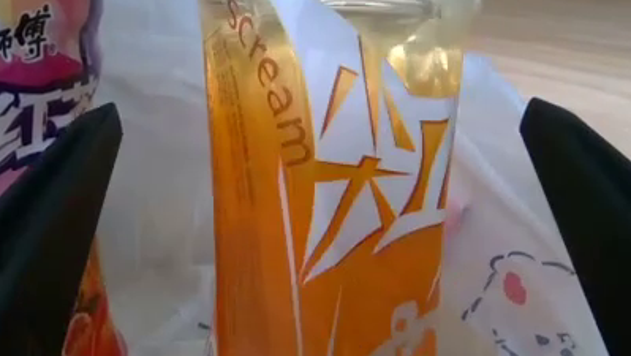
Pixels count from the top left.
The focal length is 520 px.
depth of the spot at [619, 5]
It's roughly 36.6 cm from the lens.

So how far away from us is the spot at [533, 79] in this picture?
Somewhere near 40.7 cm.

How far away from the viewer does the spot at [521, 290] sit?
Looks like 18.1 cm.

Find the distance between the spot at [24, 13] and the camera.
I'd estimate 10.9 cm.

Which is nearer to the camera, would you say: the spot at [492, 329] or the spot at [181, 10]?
I'd say the spot at [492, 329].

